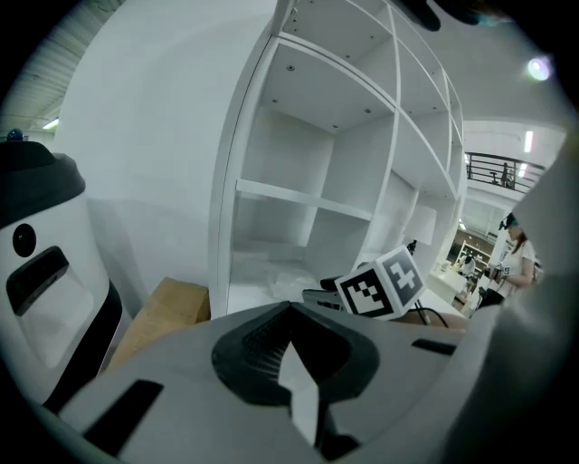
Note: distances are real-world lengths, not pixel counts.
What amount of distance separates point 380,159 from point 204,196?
477 mm

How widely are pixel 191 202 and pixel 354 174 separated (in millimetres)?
478

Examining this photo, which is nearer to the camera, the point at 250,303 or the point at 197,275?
the point at 250,303

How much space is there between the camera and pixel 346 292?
15.1cm

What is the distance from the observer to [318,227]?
0.438 meters

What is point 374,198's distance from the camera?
0.835 feet

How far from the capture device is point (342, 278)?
158 millimetres

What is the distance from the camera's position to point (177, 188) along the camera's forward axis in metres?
0.346

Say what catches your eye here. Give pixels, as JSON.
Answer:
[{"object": "person", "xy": [517, 254]}]

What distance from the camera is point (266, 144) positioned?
368 mm

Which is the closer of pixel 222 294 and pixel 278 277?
pixel 222 294

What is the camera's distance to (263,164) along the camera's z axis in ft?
1.271

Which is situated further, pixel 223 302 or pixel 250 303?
pixel 250 303

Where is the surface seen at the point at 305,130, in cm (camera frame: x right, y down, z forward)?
(5.1, -33.5, 38.2)

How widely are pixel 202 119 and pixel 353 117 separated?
43.1cm

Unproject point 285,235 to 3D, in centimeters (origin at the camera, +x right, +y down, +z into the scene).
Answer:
(-1.5, 0.8, 50.6)

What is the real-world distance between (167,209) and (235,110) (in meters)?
0.405

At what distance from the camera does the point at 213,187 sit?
157mm
